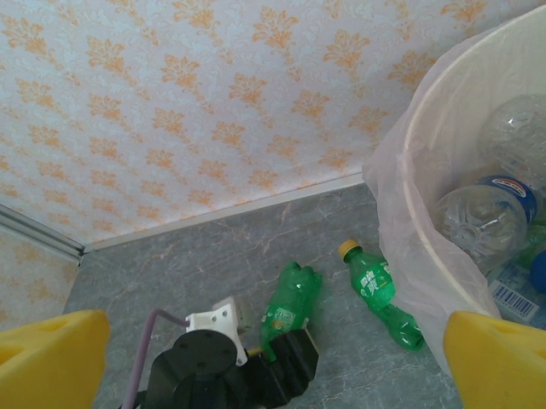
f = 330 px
**State whether the barcode strip appears left or right of the gripper.**
Right.

**How much left-right adjustment before the fingers are lined up with the green bottle at column 372, row 283? No need to be exact.**
Right: 12 cm.

**How far to go forward till I'm level with the green bottle at column 372, row 283? No need to be exact.**
26 cm.

**Along the gripper's pointing direction, how far is the fingertip plane from the barcode strip? No need to be exact.**
13 cm.

